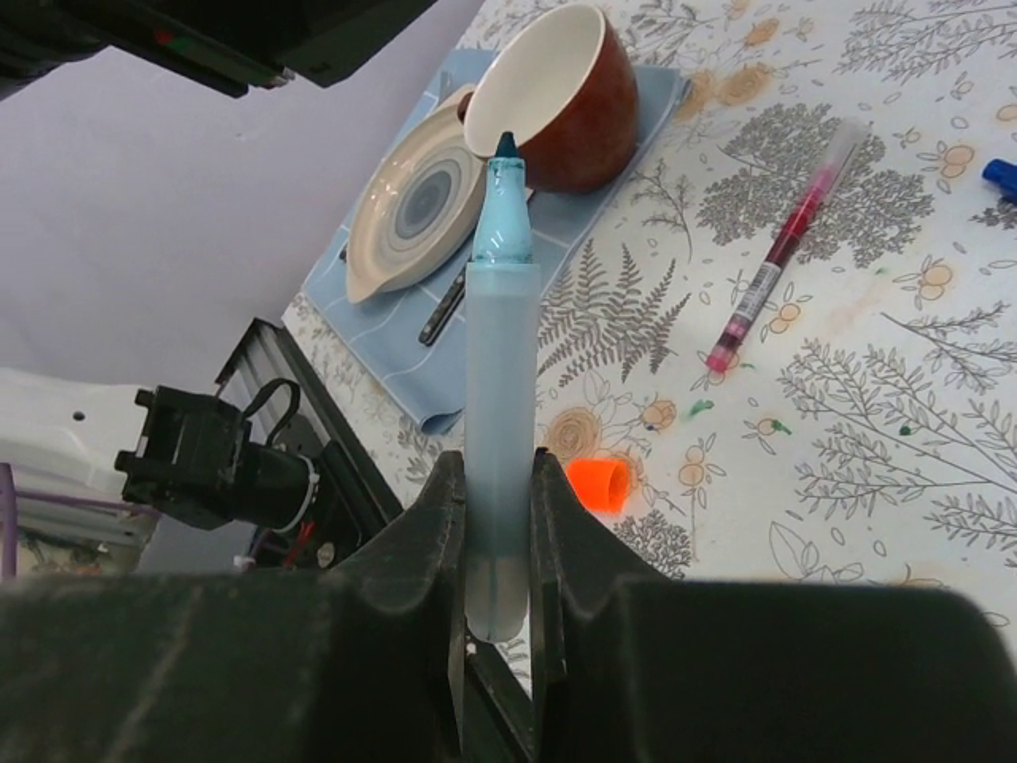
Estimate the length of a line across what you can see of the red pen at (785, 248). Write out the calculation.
Real size ≈ 14.3 cm
Endpoints: (717, 369), (857, 123)
Size in pixels = sqrt((857 - 717)^2 + (369 - 123)^2) = 283 px
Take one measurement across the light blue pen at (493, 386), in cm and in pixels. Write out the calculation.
Real size ≈ 1.3 cm
Endpoints: (468, 386), (535, 387)
Size in pixels = sqrt((535 - 468)^2 + (387 - 386)^2) = 67 px
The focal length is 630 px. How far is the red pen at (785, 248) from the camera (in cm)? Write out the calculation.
Distance = focal length * real size / size in pixels = 630 * 14.3 / 283 = 31.8 cm
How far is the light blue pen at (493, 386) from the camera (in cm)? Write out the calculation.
Distance = focal length * real size / size in pixels = 630 * 1.3 / 67 = 12.2 cm
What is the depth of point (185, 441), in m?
0.43
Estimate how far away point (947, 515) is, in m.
0.23
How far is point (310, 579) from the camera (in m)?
0.04
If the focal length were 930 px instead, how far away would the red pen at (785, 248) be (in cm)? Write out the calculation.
Distance = focal length * real size / size in pixels = 930 * 14.3 / 283 = 47.0 cm
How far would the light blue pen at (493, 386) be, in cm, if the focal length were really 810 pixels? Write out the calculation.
Distance = focal length * real size / size in pixels = 810 * 1.3 / 67 = 15.7 cm
